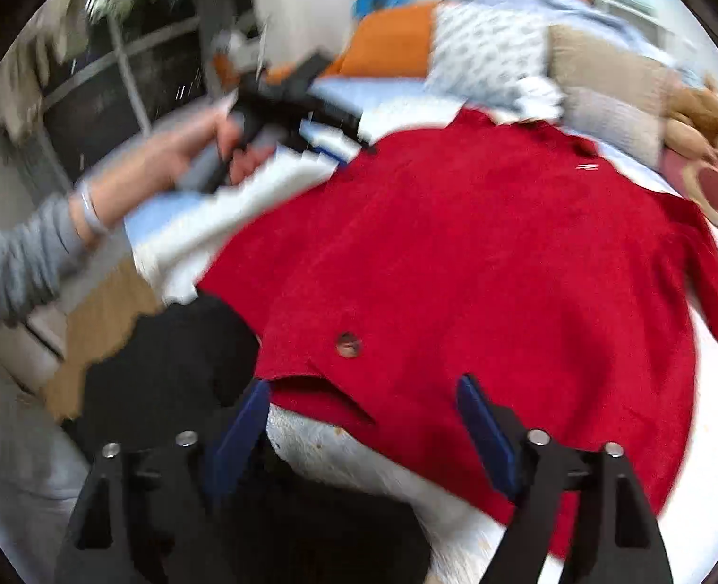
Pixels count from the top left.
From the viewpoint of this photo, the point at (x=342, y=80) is 108.0 cm away.
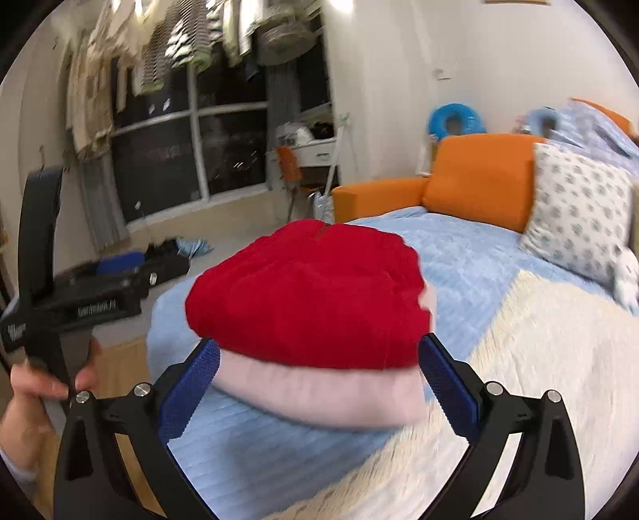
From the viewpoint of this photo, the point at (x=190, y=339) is 40.9 cm away.
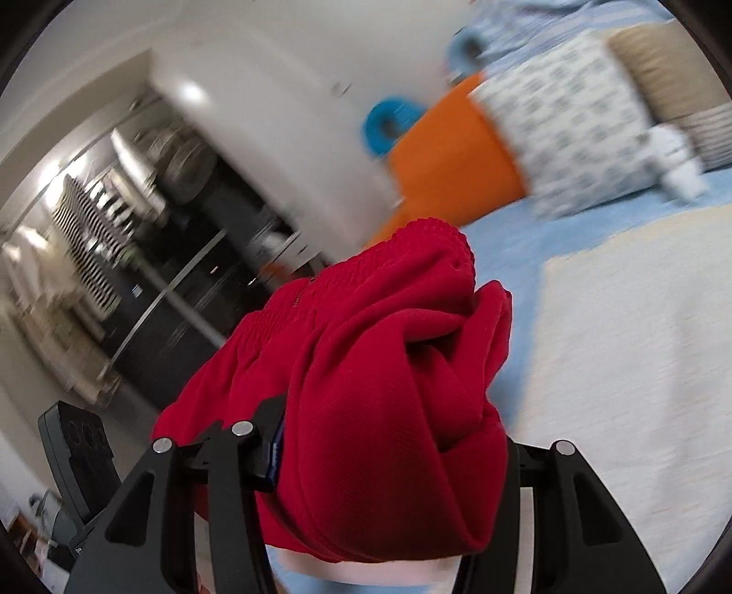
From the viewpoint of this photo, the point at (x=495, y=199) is 72.5 cm away.
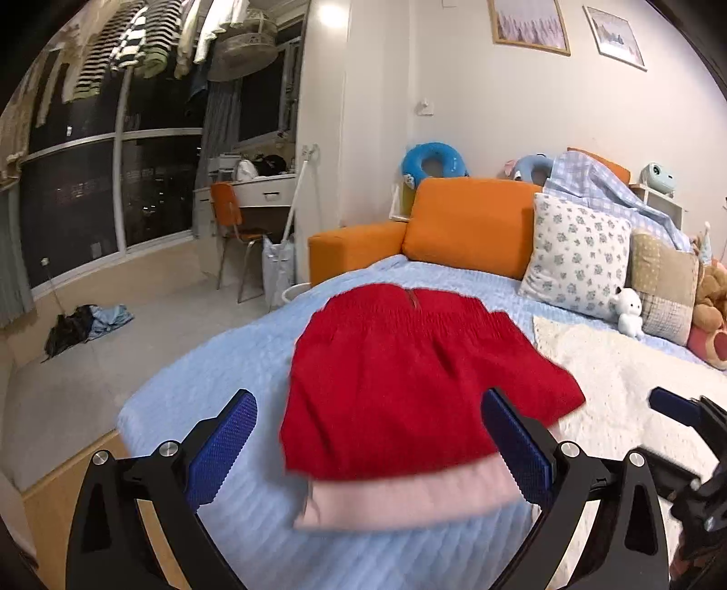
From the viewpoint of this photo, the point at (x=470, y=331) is 27.5 cm away.
